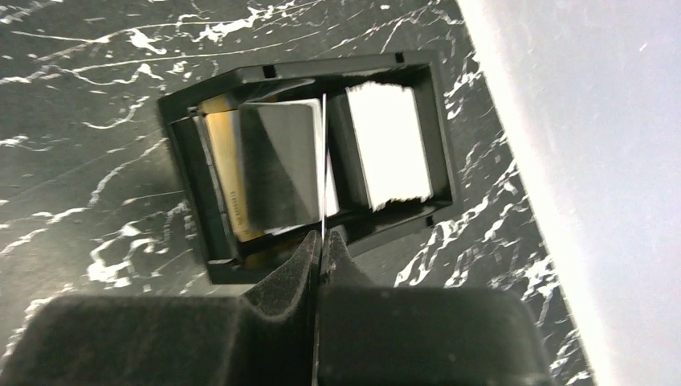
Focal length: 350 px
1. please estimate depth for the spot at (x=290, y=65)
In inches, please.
About 7 in
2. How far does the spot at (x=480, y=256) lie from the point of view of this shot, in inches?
About 15 in
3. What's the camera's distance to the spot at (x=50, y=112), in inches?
About 8 in
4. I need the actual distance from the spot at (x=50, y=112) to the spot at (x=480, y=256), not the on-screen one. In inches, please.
About 15 in
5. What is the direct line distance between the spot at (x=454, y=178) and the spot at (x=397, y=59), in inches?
About 4 in
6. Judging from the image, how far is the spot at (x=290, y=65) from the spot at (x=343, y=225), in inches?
About 4 in
